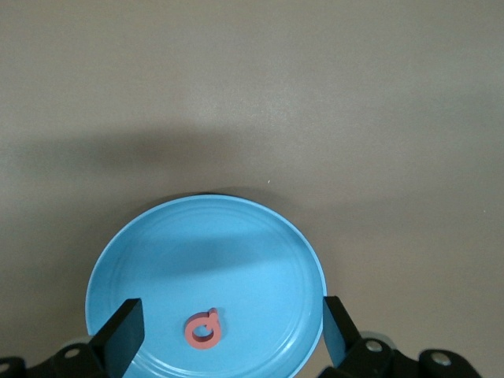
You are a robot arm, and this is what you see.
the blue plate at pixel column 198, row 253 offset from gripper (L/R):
left 0.035m
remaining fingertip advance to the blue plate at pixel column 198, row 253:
0.097m
